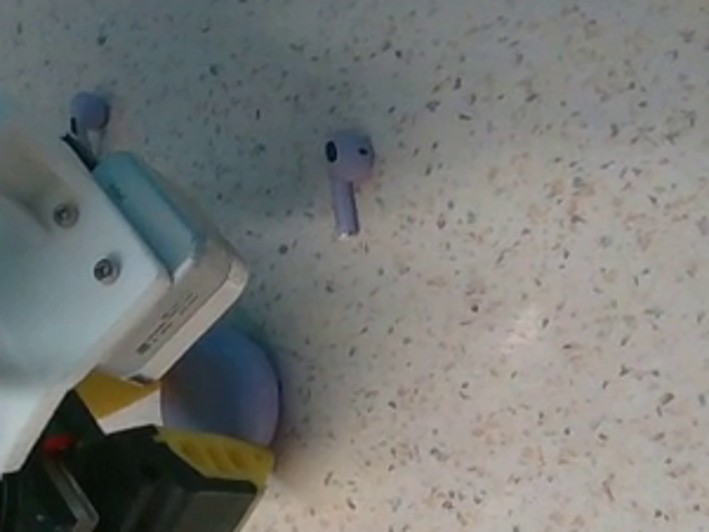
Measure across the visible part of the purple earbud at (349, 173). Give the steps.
Physical size ≈ 3.1 cm
Endpoints: (349, 133), (349, 236)
Apparent size = 236 − 133 = 103 px
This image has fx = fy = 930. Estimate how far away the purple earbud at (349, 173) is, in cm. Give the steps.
Distance from the camera = focal length × physical size ÷ apparent size = 930 × 3.1 ÷ 103 = 28.0 cm
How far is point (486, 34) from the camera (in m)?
0.257
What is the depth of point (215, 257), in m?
0.213
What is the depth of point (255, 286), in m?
0.319
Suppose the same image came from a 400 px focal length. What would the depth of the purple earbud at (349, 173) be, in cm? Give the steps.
Distance from the camera = focal length × physical size ÷ apparent size = 400 × 3.1 ÷ 103 = 12.0 cm
